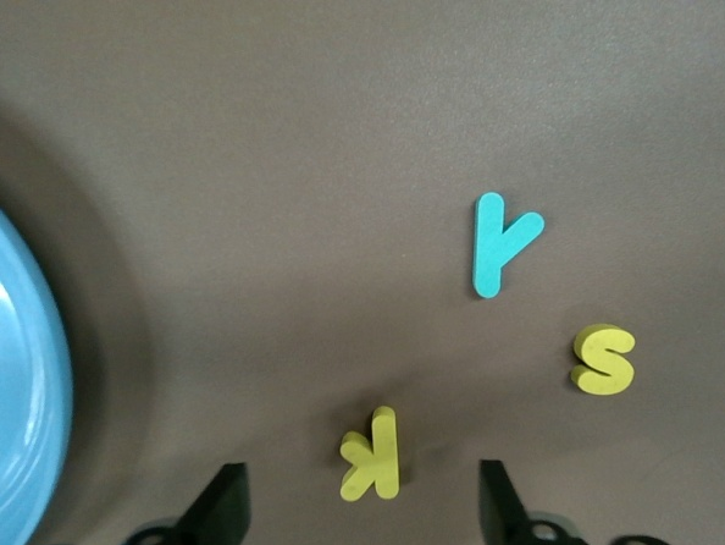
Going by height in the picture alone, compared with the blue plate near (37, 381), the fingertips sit lower.
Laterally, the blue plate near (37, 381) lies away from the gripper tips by 4.5 inches left.
